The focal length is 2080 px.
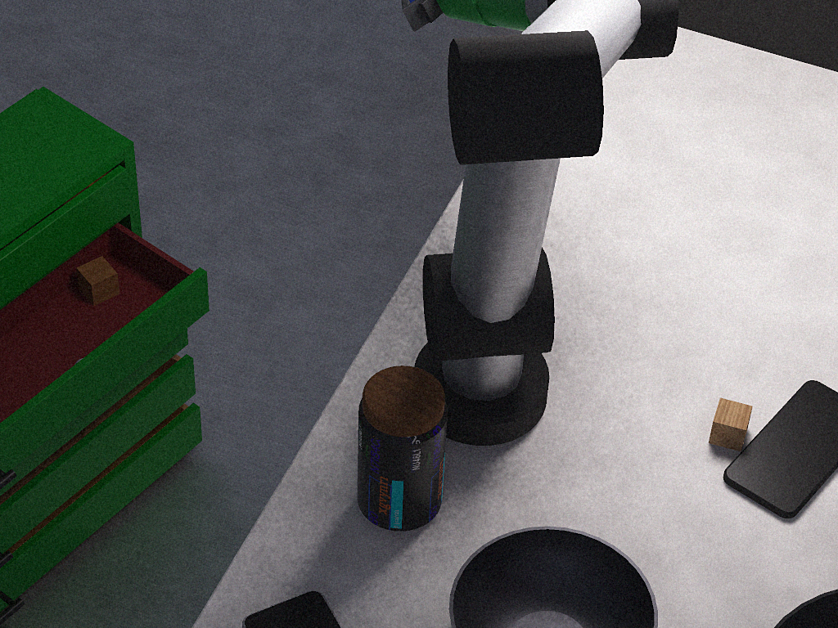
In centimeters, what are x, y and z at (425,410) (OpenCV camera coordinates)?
(0.6, 7.6, 164.6)

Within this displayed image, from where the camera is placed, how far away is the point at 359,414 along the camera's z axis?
1666 millimetres

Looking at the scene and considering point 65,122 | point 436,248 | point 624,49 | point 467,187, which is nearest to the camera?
point 467,187

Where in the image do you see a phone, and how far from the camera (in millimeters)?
(790, 452), 1797 millimeters

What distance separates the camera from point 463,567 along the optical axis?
1.648m

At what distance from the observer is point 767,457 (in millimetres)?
1792

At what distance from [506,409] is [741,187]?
40.4 cm

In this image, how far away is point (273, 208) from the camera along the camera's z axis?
10.444 feet

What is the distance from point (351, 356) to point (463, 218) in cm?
137.7

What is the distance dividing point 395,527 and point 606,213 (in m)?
0.440

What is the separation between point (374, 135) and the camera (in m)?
3.306

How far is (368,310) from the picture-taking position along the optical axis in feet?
9.986

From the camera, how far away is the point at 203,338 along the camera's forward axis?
299.6cm

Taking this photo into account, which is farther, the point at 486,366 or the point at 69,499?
the point at 69,499

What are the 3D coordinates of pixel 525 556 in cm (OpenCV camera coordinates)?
(8.7, 19.7, 168.6)

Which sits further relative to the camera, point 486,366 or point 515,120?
point 486,366

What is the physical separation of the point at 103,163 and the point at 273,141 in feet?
2.541

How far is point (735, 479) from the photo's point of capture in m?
1.774
